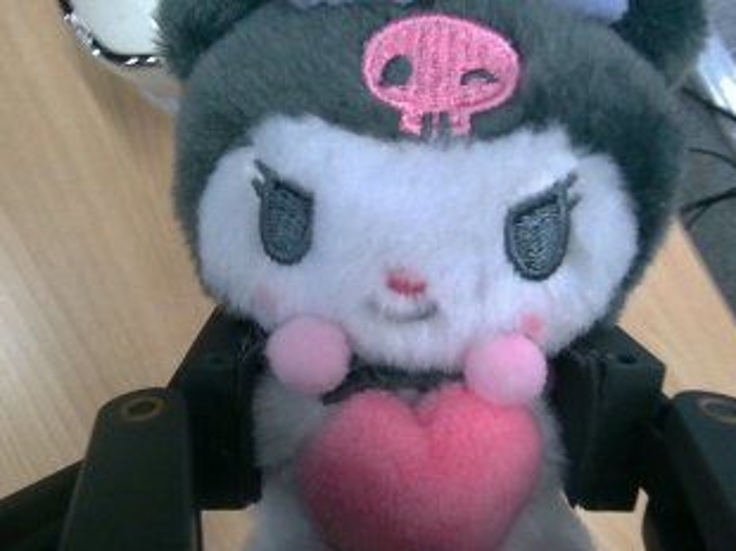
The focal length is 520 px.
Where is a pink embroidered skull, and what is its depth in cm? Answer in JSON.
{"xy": [440, 65], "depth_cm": 6.4}
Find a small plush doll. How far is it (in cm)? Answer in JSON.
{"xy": [430, 146], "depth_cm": 6.6}
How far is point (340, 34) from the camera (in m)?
0.065
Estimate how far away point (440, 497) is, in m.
0.065
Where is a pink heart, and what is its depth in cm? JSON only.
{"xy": [416, 476], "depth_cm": 6.7}
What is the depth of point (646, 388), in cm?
7.3
